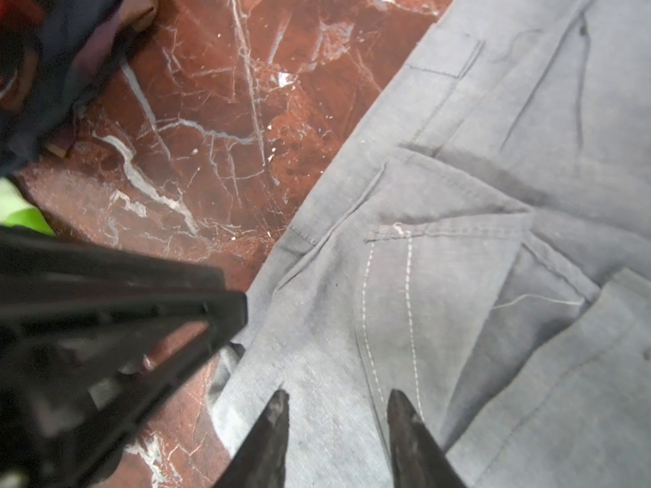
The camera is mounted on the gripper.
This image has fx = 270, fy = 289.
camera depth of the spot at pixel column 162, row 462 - 18.1 cm
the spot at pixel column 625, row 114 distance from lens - 12.3 cm
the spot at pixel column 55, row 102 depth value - 21.6 cm
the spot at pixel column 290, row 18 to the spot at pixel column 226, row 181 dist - 11.8 cm
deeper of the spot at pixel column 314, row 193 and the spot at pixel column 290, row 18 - The spot at pixel column 290, row 18
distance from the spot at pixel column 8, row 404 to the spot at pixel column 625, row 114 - 24.0 cm
